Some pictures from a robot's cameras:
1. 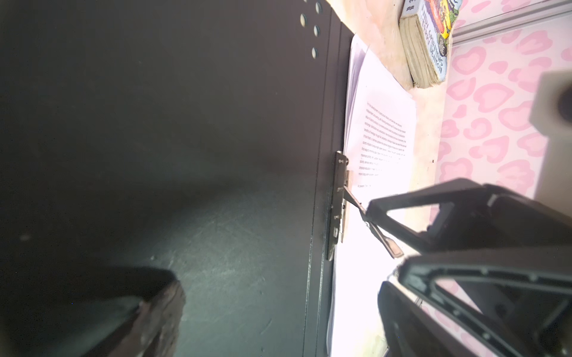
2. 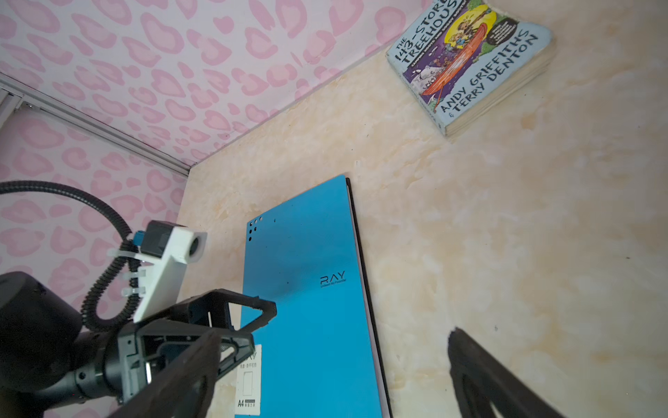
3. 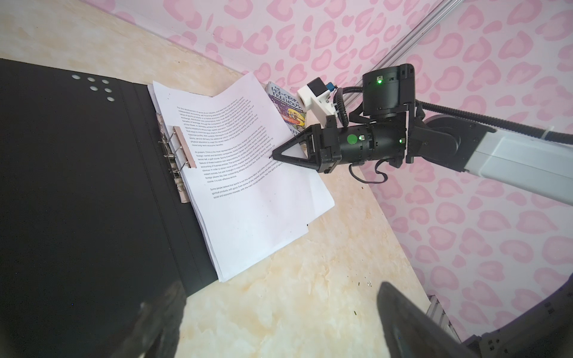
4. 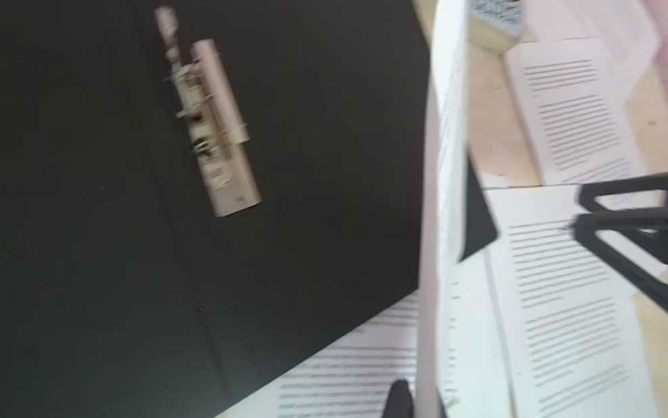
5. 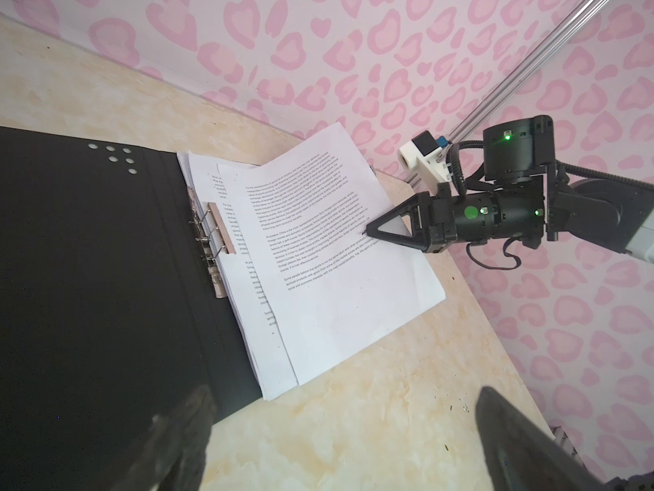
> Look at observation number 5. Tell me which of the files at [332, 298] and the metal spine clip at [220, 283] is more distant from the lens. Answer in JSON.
{"estimate": "files"}
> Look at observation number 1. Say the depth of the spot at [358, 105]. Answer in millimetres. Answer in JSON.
{"estimate_mm": 202}
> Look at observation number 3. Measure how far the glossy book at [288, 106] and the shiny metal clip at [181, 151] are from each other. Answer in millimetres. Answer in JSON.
{"estimate_mm": 361}
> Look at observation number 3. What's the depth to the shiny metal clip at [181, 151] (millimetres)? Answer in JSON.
{"estimate_mm": 288}
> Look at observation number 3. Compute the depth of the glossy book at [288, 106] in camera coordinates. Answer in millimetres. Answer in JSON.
{"estimate_mm": 569}
